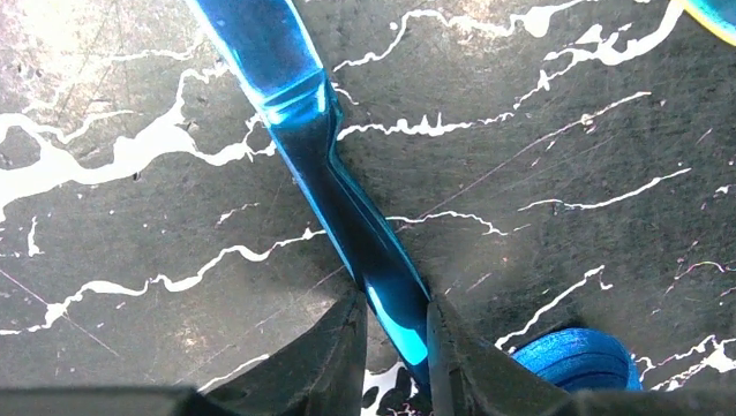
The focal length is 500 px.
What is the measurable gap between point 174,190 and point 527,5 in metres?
0.10

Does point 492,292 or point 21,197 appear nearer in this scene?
point 21,197

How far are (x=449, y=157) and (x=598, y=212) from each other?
0.168 ft

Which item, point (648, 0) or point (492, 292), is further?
point (492, 292)

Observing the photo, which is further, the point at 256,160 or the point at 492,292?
the point at 492,292

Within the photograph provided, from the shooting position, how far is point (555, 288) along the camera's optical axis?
157 millimetres

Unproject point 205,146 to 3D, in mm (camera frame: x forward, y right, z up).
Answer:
(130, -41, 15)

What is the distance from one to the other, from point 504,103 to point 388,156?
34 mm

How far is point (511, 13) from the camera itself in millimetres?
124

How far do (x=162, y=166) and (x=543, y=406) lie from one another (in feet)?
0.35

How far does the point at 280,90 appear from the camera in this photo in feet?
0.41

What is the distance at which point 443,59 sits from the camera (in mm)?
127

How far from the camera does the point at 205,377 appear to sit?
0.16 meters

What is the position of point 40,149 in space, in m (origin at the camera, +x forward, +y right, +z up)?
(0.127, -0.079, 0.014)

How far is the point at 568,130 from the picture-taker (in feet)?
0.45

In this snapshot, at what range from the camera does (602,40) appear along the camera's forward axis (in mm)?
128

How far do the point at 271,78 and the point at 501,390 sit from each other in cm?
8.9

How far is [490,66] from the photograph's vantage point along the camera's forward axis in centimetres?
12.8

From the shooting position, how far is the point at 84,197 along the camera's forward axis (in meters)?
0.13

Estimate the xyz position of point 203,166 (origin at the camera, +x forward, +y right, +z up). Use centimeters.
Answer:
(13.2, -4.2, 1.0)

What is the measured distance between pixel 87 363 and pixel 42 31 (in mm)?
93
